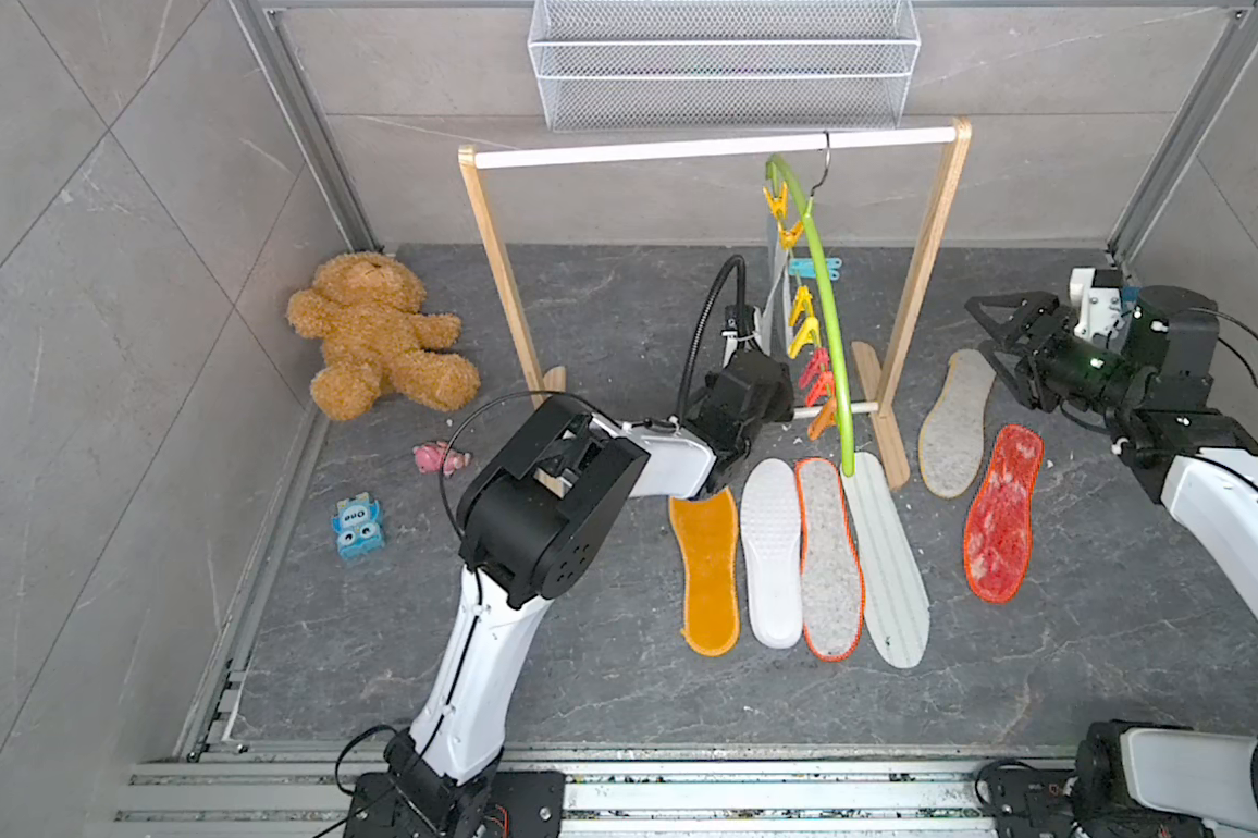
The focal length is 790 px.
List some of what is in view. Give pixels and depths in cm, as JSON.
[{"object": "red orange-edged insole", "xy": [1000, 519], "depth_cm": 94.6}, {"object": "white foam insole", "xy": [775, 561], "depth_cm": 90.8}, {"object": "white wire mesh basket", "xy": [859, 70], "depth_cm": 89.6}, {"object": "brown teddy bear", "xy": [369, 325], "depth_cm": 102.1}]
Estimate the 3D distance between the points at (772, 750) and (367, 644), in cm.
44.4
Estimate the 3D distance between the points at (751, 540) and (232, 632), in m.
0.605
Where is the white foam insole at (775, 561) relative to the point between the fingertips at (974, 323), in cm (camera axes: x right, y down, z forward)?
-20.2, 27.3, 8.0
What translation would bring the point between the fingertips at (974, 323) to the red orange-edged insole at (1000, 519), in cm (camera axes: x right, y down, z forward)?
7.0, 23.5, 11.8
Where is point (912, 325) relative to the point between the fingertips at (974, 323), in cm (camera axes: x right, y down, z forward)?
-5.2, 0.3, 5.1
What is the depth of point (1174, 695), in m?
0.823
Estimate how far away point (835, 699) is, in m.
0.822
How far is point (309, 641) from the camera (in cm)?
86.1
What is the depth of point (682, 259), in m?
1.219
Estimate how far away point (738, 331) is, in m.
0.895
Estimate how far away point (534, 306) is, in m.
1.155
